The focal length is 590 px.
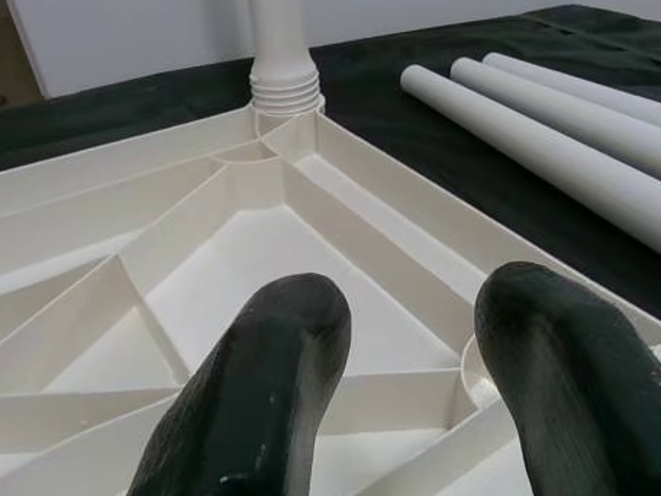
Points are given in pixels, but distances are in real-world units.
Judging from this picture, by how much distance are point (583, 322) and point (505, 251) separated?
0.211 meters

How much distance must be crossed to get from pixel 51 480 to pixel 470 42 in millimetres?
562

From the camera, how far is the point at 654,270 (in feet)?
0.978

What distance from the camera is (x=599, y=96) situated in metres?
0.426

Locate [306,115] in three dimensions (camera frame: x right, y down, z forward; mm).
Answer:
(-15, -86, 386)

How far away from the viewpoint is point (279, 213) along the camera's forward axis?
1.135 feet

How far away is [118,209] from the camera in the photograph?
33.8cm

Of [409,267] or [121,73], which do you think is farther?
[121,73]

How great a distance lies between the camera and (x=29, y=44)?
19.21 inches

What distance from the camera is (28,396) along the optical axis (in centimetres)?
21.5

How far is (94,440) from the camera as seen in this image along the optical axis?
0.202 metres

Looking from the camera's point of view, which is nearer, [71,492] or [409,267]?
[71,492]

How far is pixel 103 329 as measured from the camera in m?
0.271

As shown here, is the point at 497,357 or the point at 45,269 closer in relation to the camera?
the point at 497,357

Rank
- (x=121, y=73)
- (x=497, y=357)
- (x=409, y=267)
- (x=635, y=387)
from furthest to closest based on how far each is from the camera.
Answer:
(x=121, y=73) → (x=409, y=267) → (x=497, y=357) → (x=635, y=387)

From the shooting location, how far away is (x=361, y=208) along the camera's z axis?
34.4cm

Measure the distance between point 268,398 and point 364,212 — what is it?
11.03 inches

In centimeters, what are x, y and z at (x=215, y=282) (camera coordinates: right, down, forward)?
(-5.8, 1.7, 30.2)

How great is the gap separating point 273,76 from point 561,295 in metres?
0.335

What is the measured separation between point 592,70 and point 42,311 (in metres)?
0.505

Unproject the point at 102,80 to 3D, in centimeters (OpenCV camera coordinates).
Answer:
(-19.5, -14.4, 52.0)

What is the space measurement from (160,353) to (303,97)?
201mm

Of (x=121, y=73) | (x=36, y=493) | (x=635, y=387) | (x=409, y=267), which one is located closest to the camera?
(x=635, y=387)
